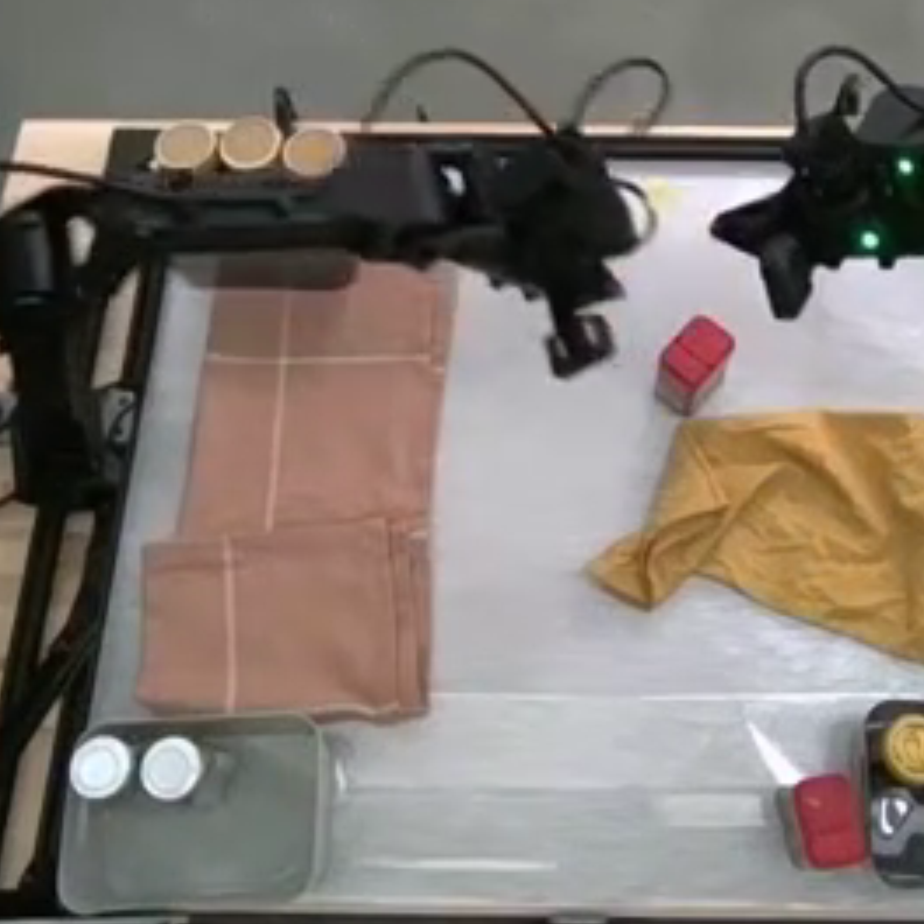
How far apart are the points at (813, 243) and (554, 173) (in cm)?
20.9
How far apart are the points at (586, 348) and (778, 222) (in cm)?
17.4
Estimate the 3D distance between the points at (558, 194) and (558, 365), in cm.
15.5
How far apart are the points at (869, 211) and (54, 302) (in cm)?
55.0
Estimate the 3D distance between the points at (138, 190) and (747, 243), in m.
0.450
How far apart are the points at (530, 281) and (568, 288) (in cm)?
4.2
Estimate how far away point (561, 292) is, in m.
0.890
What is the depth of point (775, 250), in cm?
78.4
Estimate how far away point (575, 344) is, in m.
0.861
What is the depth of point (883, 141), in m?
0.731
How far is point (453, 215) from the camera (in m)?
0.763
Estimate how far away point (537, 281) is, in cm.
87.0
